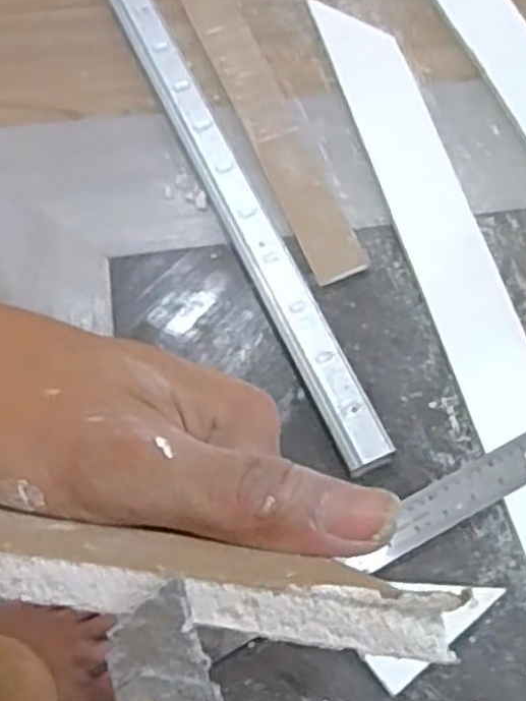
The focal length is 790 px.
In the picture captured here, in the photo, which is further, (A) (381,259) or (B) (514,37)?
(B) (514,37)

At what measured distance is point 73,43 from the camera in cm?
85.2

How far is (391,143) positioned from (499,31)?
7.60 inches

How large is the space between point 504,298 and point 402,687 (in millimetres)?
346

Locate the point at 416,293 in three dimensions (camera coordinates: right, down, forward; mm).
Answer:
(137, -50, 700)

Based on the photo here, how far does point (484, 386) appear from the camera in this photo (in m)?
0.672

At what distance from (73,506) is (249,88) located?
2.235ft

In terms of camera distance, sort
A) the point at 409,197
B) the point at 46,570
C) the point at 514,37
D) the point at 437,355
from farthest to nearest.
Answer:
the point at 514,37
the point at 409,197
the point at 437,355
the point at 46,570

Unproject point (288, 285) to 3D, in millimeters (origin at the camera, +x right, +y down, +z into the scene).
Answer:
(23, -56, 694)

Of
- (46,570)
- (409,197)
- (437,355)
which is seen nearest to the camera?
(46,570)

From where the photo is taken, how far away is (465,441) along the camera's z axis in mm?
636

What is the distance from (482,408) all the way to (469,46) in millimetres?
399

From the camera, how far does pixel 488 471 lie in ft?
1.998

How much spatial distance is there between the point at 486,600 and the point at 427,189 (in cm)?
38.4

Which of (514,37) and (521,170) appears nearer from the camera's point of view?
(521,170)

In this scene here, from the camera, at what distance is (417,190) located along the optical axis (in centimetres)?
75.1

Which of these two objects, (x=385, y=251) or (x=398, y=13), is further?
(x=398, y=13)

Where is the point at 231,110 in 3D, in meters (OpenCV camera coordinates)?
(-0.029, -0.233, 0.798)

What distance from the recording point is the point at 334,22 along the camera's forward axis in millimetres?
843

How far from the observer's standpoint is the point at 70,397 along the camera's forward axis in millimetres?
189

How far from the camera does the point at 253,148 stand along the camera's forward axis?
777mm

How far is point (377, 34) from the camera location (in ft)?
2.722

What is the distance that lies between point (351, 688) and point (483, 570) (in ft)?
0.445
